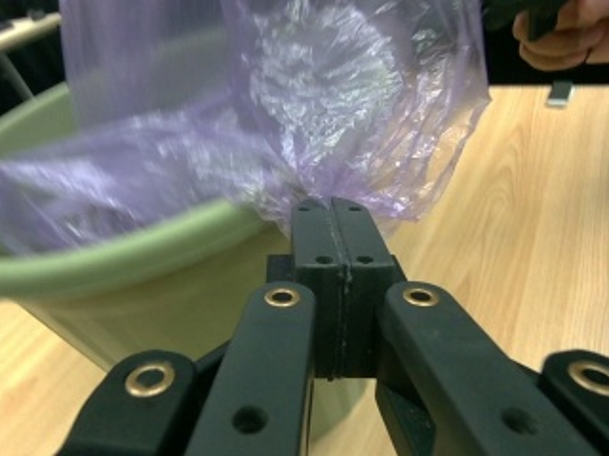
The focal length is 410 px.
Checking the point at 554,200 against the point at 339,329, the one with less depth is the point at 339,329.
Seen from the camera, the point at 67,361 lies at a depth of 0.34 metres.
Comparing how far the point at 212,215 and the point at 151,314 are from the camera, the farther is the point at 151,314.
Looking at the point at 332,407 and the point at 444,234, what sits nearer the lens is the point at 332,407.
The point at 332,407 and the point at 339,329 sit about 0.18 metres from each other.
